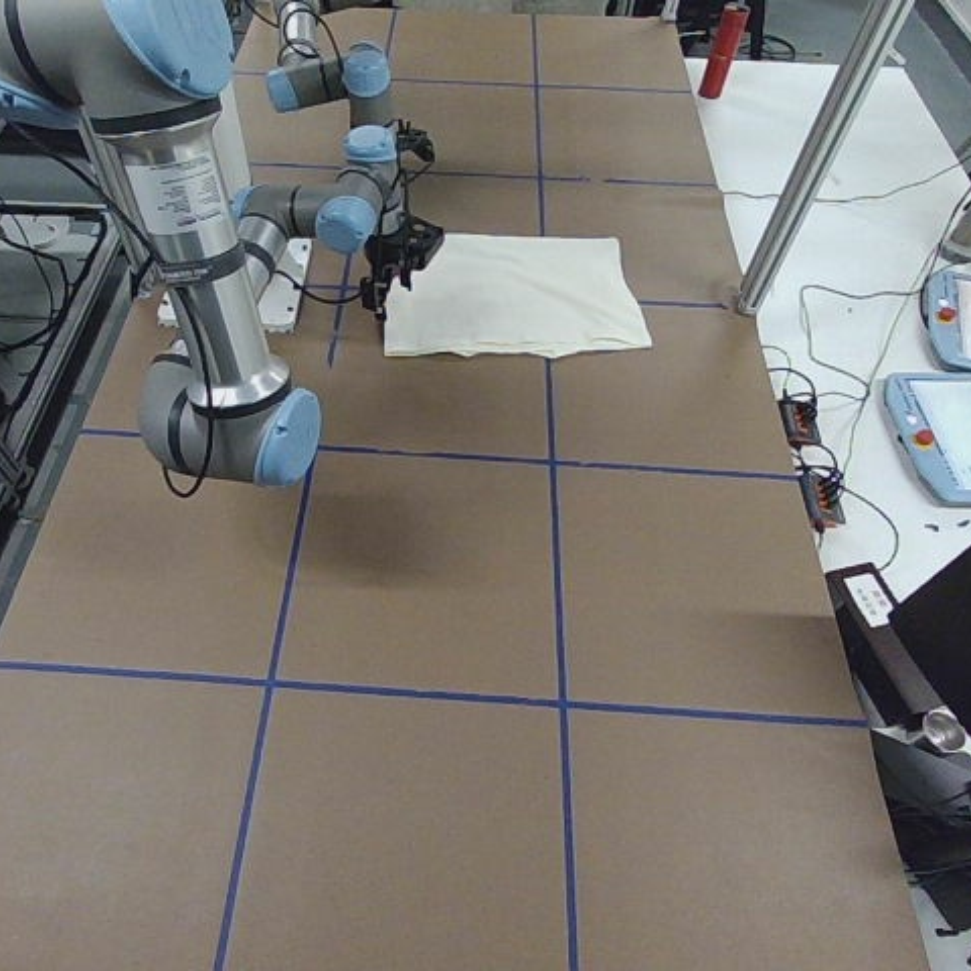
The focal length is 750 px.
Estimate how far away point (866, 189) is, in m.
1.86
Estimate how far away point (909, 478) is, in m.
1.34
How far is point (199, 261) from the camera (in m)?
0.72
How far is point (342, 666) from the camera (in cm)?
103.4
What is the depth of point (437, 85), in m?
1.92
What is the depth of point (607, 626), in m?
1.07
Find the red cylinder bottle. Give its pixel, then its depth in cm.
(731, 31), 194.5 cm
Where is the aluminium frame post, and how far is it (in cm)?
(880, 31), 101.8 cm
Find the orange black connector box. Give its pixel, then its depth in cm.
(798, 415), 138.1 cm
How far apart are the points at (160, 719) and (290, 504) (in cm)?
36.7
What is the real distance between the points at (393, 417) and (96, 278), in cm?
175.6
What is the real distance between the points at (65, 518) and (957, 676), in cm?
125.6
